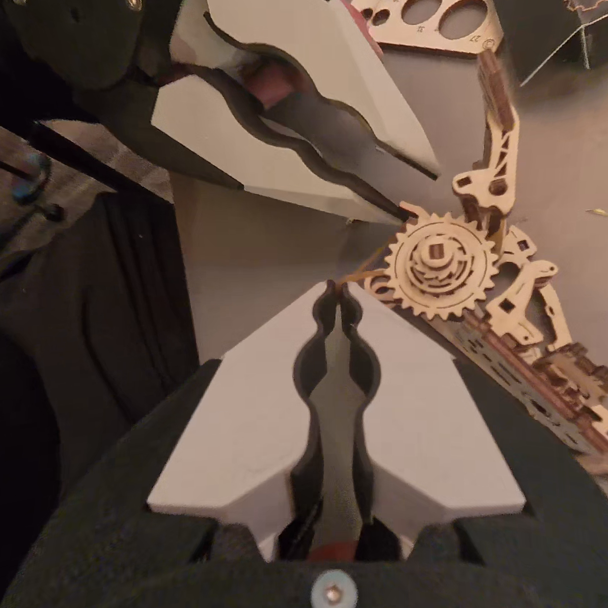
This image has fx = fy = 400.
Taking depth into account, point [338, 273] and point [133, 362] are 13.5 centimetres apart.
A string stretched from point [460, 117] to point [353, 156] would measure 5.1 centimetres.
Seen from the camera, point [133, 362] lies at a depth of 23.8 centimetres.
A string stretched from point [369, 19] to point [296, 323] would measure 18.4 centimetres.
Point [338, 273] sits 18.3 centimetres from the camera.
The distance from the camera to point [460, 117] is 17.1 centimetres.
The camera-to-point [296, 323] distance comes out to 10.8 centimetres.
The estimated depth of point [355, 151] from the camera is 19.6 centimetres.
